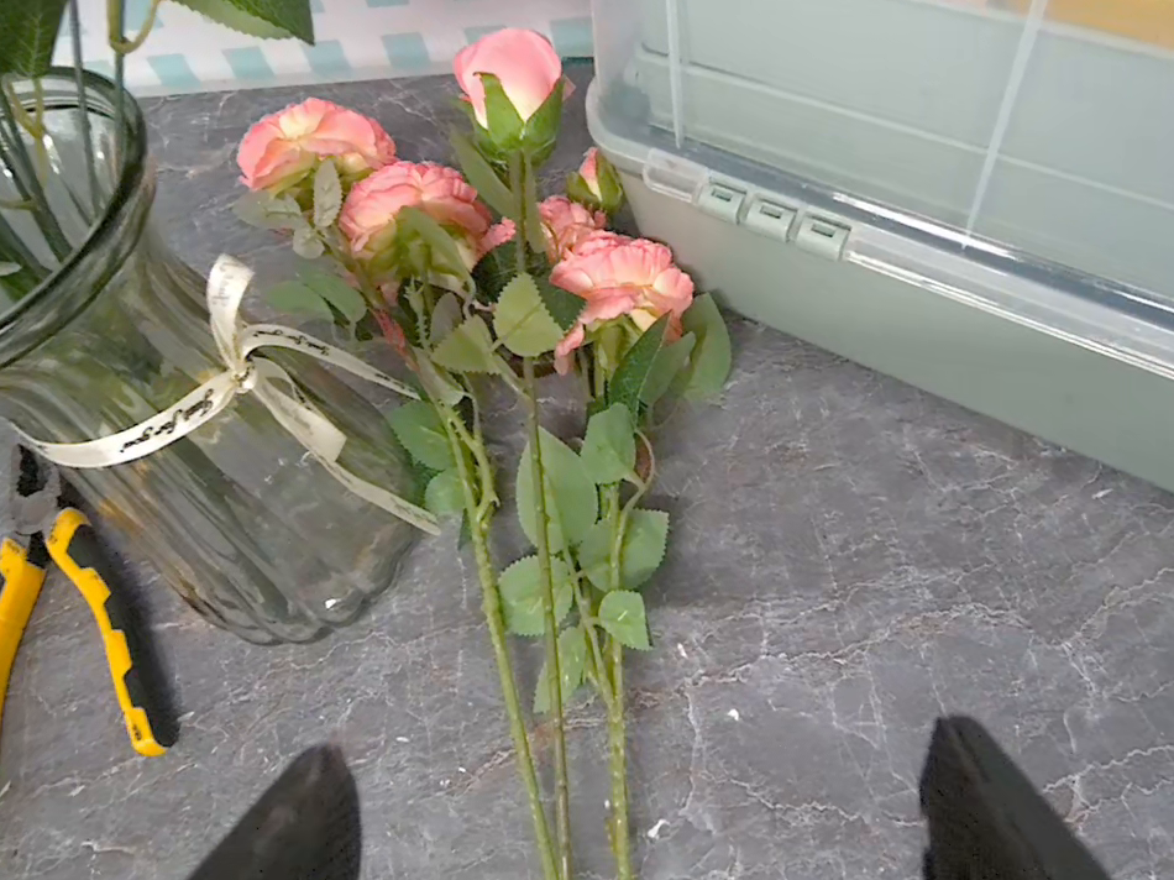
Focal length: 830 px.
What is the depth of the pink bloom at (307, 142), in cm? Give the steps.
Real size ≈ 7.2 cm
Edges: (238, 152), (385, 131)
Apparent size = √((385 − 238)² + (152 − 131)²) = 148 px
Depth = focal length × real size / apparent size = 830 × 7.2 / 148 = 40.4 cm
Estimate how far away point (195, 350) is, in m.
0.255
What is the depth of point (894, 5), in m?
0.247
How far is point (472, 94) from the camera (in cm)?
40.0
